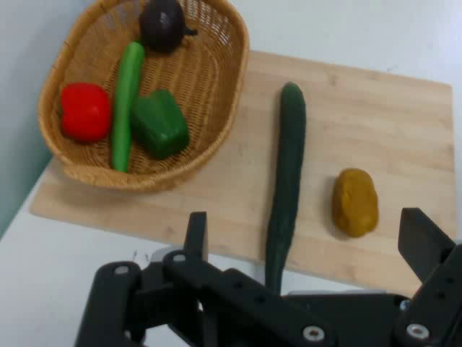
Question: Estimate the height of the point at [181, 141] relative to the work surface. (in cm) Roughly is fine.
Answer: 4

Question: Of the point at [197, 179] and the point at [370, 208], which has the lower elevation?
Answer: point at [197, 179]

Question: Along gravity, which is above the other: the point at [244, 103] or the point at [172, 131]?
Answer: point at [172, 131]

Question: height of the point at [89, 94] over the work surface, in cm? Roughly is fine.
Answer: 7

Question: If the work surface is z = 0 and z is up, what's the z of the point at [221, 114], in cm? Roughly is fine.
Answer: 2

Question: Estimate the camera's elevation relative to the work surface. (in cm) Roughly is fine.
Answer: 54

